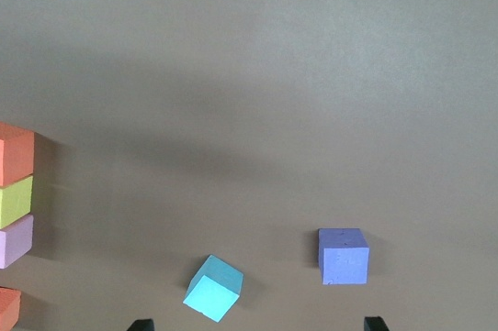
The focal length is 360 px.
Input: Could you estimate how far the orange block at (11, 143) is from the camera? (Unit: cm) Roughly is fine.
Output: about 44 centimetres
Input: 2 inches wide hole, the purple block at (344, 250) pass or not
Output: no
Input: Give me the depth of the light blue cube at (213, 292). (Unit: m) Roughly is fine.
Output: about 0.51 metres
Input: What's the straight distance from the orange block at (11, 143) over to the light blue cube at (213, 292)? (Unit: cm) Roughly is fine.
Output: about 32 centimetres
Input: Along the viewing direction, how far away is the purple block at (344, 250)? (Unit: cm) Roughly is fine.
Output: about 48 centimetres
